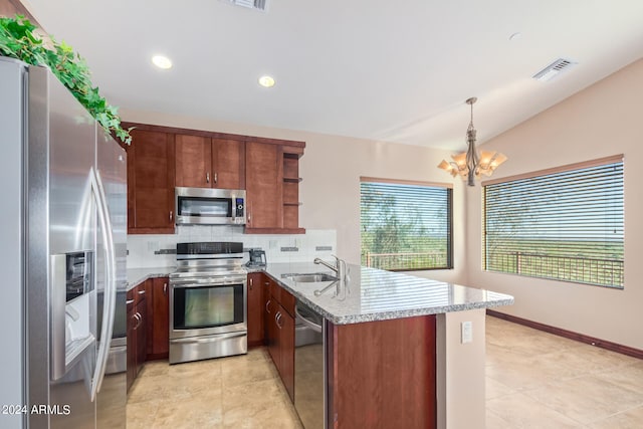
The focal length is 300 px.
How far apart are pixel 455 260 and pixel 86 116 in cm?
525

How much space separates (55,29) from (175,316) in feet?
8.35

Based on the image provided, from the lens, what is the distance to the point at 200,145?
330cm

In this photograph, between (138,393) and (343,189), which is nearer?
(138,393)

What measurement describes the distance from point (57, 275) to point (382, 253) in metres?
4.18

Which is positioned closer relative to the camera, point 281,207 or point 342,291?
point 342,291

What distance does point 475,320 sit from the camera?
1712 mm

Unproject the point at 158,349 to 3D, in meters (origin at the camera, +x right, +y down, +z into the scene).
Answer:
(-1.63, 1.34, 2.98)

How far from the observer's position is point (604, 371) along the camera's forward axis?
2.88 m

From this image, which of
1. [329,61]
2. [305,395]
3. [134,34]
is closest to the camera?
[305,395]

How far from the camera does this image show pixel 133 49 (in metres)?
2.51

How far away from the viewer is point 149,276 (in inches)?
114

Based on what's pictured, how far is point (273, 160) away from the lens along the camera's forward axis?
3.60 metres

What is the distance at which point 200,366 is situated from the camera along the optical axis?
2914mm

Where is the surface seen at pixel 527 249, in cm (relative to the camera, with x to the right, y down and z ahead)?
(301, 51, 437)

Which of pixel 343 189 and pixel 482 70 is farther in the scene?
pixel 343 189

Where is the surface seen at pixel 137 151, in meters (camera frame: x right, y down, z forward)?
(-1.91, -0.66, 3.11)

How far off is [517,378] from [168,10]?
4.18 m

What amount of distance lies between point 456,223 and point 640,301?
7.80ft

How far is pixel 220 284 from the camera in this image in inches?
119

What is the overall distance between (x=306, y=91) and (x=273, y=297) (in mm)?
2186

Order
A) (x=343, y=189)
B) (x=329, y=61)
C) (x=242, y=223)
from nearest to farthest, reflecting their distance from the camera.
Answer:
(x=329, y=61) → (x=242, y=223) → (x=343, y=189)

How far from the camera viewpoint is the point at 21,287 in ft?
2.57
